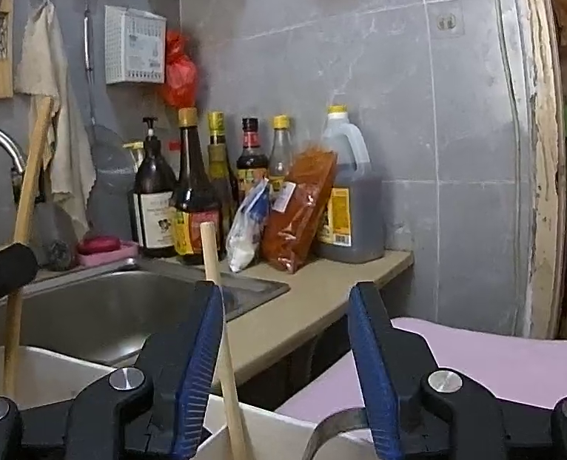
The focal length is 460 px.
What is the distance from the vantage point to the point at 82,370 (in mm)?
182

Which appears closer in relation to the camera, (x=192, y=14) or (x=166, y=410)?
(x=166, y=410)

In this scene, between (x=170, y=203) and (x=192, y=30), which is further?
(x=192, y=30)

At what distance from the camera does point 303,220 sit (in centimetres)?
71.0

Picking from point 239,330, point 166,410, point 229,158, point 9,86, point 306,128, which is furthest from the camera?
point 229,158

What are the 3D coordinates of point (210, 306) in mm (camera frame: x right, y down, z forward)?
(-18, 19, 111)

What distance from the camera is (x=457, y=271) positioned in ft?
2.364

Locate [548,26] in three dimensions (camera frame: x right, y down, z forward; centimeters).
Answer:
(41.3, -30.0, 56.4)

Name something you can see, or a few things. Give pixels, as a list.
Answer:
- bent metal utensil (321, 430)
- wooden-handled utensil (227, 384)

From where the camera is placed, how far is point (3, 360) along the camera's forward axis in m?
0.179

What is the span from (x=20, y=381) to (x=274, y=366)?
32.9 cm

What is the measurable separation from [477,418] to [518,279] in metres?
0.686

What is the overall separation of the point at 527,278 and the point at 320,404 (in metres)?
0.480

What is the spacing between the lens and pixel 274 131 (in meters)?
0.872

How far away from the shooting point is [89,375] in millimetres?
181

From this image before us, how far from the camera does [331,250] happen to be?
733 millimetres

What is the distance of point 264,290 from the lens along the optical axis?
0.620m

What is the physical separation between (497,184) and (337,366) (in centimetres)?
42.7
